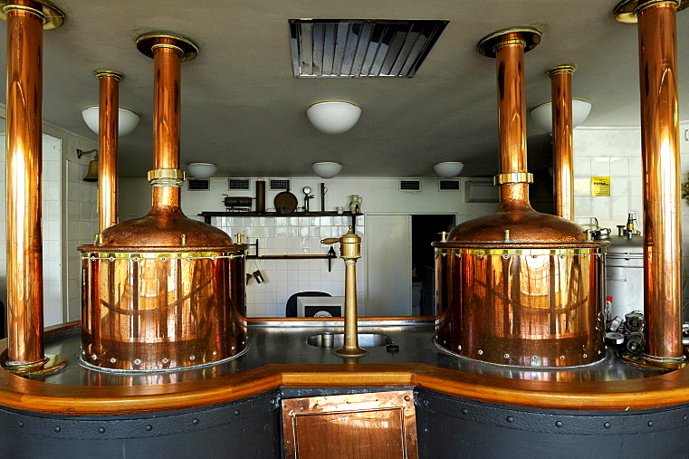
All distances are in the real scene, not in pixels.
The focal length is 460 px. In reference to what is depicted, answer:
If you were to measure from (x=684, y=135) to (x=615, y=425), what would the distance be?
331cm

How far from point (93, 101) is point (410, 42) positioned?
81.7 inches

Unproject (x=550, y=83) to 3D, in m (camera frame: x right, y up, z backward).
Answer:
(1.19, 0.84, -2.74)

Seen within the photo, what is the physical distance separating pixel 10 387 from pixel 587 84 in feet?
10.5

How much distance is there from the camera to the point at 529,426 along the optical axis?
4.99 feet

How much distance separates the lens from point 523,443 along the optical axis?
5.01ft

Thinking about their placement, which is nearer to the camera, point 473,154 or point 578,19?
point 578,19

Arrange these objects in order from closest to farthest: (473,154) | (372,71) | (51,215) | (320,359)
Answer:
(320,359), (372,71), (51,215), (473,154)

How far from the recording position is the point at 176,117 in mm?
2059

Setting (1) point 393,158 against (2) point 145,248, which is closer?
(2) point 145,248

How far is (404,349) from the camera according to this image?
7.02 feet

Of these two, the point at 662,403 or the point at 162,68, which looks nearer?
the point at 662,403

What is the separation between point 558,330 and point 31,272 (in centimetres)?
203

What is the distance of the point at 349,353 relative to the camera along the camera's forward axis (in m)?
1.99

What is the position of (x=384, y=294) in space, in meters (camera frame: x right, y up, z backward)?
(0.55, -0.93, -6.55)

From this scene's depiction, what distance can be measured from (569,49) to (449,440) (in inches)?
73.6

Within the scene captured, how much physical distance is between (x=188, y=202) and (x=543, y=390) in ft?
18.4

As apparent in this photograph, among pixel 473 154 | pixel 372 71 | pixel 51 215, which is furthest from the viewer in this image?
pixel 473 154

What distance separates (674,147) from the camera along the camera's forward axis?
5.97 ft

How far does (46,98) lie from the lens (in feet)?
9.13

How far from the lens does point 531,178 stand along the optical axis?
7.05ft

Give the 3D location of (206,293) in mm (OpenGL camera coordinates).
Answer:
(-555, -258, -1799)

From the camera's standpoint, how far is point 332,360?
1911mm
